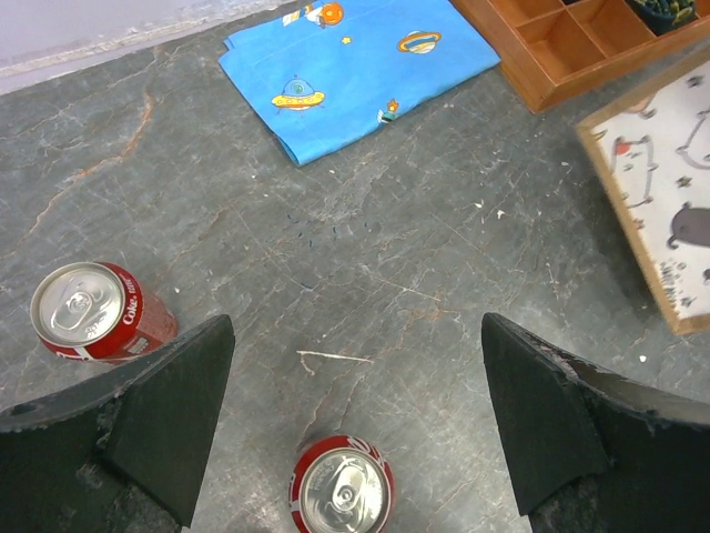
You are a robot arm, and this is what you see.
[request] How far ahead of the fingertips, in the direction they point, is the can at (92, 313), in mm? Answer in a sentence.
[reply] Along the gripper's pointing direction, the can at (92, 313) lies ahead of the fingertips by 67 mm.
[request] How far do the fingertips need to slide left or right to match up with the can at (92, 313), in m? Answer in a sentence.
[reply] In the left-right direction, the can at (92, 313) is displaced from the claw by 0.16 m to the left.
